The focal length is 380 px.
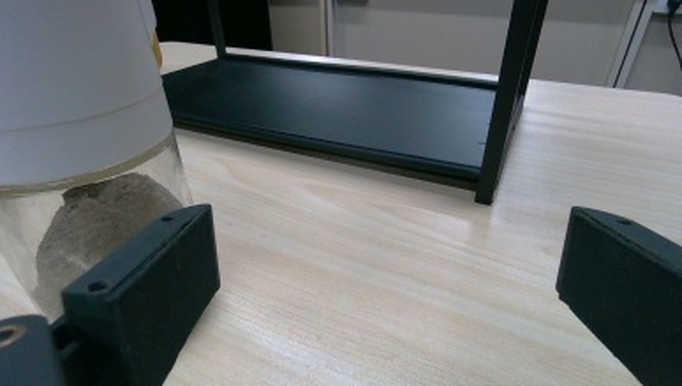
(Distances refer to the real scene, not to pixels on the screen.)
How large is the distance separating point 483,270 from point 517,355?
0.058 m

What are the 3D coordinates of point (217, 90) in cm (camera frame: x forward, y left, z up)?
(50.2, 16.0, 13.3)

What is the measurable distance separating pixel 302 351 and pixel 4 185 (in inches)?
5.33

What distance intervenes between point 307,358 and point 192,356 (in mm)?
55

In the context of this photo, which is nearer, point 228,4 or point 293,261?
point 293,261

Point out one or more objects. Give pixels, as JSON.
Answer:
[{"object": "glass", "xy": [92, 221]}]

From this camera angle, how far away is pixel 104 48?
0.131 metres

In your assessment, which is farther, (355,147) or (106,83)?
(355,147)

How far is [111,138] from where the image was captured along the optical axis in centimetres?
14.1

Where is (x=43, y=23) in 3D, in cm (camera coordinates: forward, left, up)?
(11.8, 9.0, 5.1)

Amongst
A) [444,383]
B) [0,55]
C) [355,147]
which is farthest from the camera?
[355,147]

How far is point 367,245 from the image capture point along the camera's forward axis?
25.3cm

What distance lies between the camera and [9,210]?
13.9 cm

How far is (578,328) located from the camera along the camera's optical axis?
193mm

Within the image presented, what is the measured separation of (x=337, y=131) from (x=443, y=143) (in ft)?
0.340

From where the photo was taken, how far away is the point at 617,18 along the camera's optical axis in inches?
44.79

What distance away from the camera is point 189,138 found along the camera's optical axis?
406 millimetres

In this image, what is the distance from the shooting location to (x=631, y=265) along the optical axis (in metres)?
0.073
